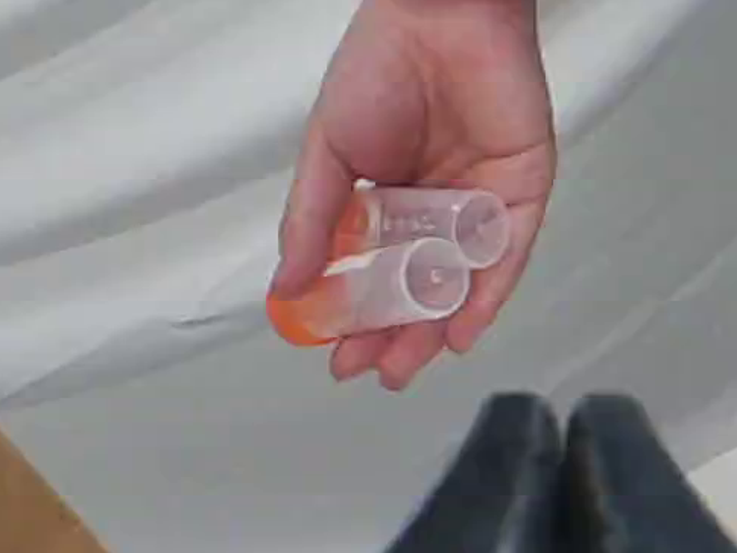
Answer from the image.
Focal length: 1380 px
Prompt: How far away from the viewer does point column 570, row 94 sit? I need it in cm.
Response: 100.6 cm

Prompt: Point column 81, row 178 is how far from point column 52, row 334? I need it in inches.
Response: 5.0 in

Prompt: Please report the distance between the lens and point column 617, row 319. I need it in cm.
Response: 110.5 cm

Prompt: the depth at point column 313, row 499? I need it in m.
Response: 1.161 m

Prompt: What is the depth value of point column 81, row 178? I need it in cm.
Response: 105.9 cm

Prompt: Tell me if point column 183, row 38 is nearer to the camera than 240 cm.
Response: yep

